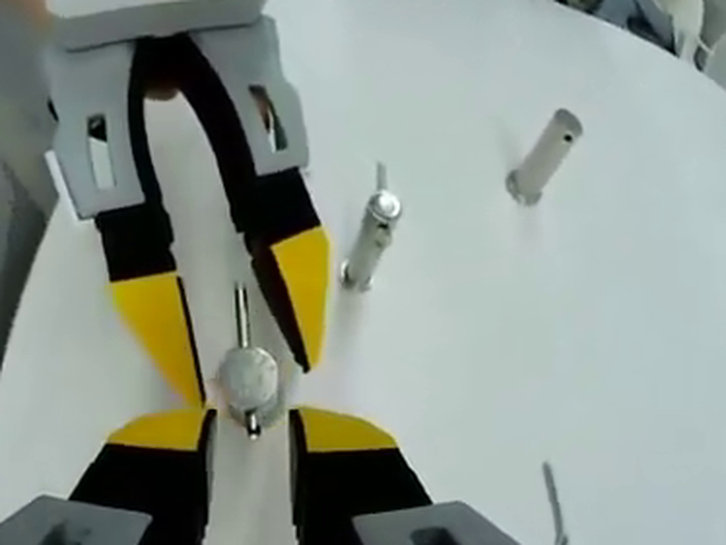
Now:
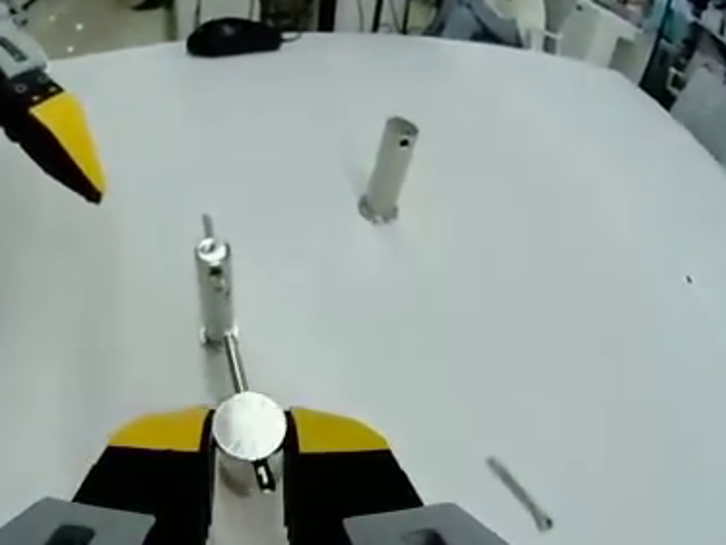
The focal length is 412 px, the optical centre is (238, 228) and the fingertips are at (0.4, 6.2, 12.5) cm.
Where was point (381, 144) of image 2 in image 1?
[544, 131]
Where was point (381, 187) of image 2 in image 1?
[533, 170]
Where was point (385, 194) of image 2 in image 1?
[534, 178]
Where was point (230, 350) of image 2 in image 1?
[365, 292]
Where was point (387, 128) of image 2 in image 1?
[554, 119]
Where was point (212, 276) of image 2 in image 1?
[378, 229]
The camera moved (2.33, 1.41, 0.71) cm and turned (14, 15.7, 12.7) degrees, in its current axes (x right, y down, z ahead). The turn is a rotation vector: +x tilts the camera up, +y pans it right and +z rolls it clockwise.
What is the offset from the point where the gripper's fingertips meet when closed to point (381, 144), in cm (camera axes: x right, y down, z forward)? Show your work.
In image 1: (544, 131)
Lens distortion: too large to triangulate
Depth by eye ≈ 22.1 cm
Right of the camera ≈ 8.1 cm
Down from the camera ≈ -4.8 cm
Offset = (right, down, depth) - fingertips = (8.1, -4.8, 22.1) - (0.4, 6.2, 12.5) = (7.7, -11.0, 9.6) cm
Would closing now pinch that exact spot? no
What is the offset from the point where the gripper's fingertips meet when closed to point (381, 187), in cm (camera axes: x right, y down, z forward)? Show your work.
In image 1: (533, 170)
Lens distortion: too large to triangulate
Depth by eye ≈ 23.4 cm
Right of the camera ≈ 8.5 cm
Down from the camera ≈ -2.5 cm
Offset = (right, down, depth) - fingertips = (8.5, -2.5, 23.4) - (0.4, 6.2, 12.5) = (8.1, -8.7, 10.9) cm
Would closing now pinch that exact spot? no
